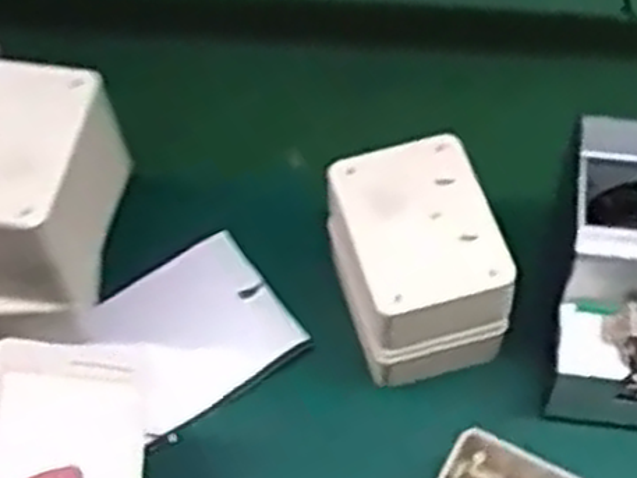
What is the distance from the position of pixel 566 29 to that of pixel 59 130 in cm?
51.3

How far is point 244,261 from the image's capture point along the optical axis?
0.875 meters

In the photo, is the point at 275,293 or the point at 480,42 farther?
the point at 480,42

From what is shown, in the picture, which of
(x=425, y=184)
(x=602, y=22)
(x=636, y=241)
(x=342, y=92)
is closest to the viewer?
(x=636, y=241)

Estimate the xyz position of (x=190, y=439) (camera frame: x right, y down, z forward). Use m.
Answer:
(-0.099, 0.154, 0.815)

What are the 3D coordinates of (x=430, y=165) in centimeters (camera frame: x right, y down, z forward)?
(8.3, -5.5, 79.8)

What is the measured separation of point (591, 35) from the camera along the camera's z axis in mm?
1018

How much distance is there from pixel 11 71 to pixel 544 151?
1.867 feet

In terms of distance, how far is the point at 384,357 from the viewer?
778 millimetres

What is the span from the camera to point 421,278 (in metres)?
0.745

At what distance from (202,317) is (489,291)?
239 millimetres

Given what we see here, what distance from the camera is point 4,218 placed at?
28.21 inches

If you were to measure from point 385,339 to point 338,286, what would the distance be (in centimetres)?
10.2

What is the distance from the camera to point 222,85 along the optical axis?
116.1 centimetres

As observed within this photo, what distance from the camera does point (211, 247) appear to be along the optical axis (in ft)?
2.914

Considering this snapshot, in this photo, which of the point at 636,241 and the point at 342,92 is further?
the point at 342,92

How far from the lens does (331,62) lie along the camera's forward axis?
1.117 meters

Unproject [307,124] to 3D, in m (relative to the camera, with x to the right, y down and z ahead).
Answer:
(-0.013, -0.129, 1.221)

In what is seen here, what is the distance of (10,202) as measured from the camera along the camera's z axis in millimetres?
716

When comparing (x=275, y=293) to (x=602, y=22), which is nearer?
(x=275, y=293)

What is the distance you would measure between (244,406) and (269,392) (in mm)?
22

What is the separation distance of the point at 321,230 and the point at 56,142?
0.783ft

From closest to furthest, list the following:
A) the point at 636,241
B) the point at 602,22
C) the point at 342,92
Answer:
the point at 636,241
the point at 602,22
the point at 342,92
